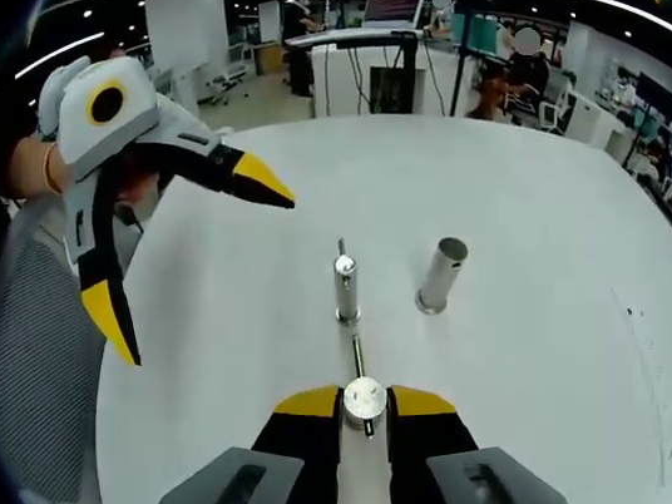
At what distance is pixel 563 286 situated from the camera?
197 millimetres

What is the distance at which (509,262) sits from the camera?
222 mm

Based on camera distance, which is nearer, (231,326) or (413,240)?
(231,326)

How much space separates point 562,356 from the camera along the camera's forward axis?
152 millimetres

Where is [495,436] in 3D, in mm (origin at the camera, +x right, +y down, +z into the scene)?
(109, 126, 124)

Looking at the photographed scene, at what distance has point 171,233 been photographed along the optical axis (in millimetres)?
278

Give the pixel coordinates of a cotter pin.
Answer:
(359,355)

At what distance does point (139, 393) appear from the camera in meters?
0.154

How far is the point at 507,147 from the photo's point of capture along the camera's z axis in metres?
0.391

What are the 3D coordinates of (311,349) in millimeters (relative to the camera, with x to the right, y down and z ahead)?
(-18, 70, 182)

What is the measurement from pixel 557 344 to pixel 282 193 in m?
0.253

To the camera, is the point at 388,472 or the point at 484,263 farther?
the point at 484,263

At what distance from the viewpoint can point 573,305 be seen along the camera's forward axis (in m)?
0.182

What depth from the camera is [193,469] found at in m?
0.119

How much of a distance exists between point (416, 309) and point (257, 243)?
0.527ft

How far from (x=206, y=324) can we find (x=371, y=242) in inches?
6.52

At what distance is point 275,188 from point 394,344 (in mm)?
135

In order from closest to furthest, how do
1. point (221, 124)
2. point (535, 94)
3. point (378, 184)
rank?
point (378, 184), point (535, 94), point (221, 124)
